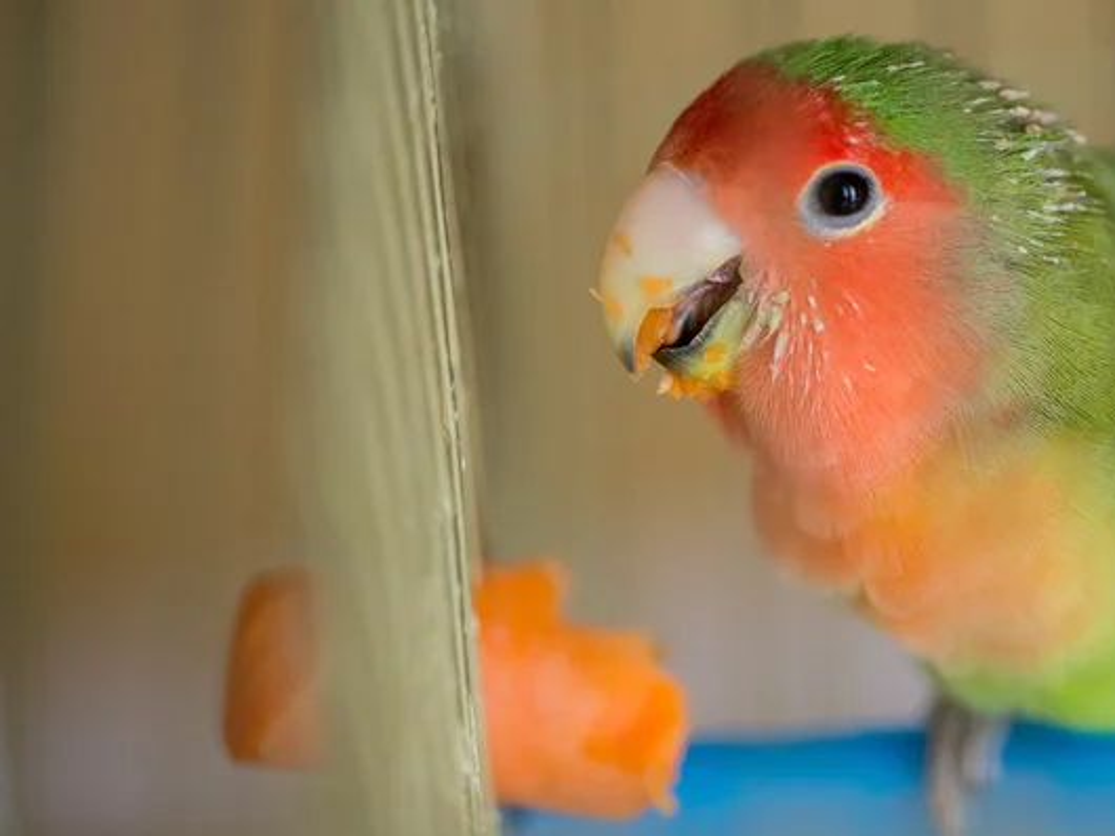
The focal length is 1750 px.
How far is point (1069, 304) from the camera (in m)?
0.178
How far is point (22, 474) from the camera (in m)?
0.232
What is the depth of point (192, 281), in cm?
22.2
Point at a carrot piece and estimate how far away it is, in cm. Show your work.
Location: (531, 693)
Edges: (232, 655), (686, 723)
Size in pixels = sqrt((686 - 232)^2 + (723 - 655)^2) = 459 px
Physical size: about 4.7 cm
Distance = focal length * physical size / size in pixels = 1750 * 4.7 / 459 = 17.9 cm
